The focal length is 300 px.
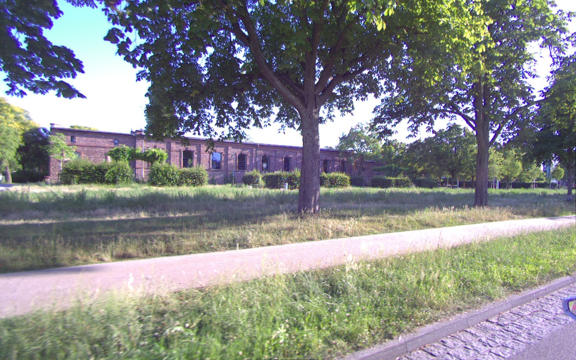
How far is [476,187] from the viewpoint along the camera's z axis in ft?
46.6

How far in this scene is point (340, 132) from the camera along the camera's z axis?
57.8m

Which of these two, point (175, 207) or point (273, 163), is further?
point (273, 163)

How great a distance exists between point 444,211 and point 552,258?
5621 mm

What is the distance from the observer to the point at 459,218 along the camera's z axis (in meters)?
10.4

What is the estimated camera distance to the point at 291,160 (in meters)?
52.8

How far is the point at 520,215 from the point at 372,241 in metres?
9.19

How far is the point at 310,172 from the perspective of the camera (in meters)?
9.06

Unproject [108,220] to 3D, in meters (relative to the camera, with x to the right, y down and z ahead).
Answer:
(-5.19, 1.06, 8.43)

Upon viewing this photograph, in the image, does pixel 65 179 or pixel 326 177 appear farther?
pixel 326 177

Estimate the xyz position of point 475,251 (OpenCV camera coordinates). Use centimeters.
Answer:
(369, 133, 586)

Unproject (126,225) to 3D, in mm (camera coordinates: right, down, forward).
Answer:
(-4158, 1043, 7485)

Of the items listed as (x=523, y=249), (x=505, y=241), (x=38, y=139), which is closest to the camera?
(x=523, y=249)

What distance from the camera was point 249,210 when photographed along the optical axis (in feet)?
33.5

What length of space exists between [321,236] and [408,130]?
31.5 ft

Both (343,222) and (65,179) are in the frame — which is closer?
(343,222)

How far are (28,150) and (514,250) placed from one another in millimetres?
48840

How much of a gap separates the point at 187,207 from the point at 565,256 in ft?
33.2

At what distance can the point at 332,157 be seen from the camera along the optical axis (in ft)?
188

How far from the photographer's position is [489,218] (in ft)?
35.3

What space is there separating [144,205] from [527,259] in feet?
35.7

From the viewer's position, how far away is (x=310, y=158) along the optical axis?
9.00m

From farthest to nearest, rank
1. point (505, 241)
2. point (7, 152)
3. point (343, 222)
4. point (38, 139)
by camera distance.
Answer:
point (38, 139)
point (7, 152)
point (343, 222)
point (505, 241)
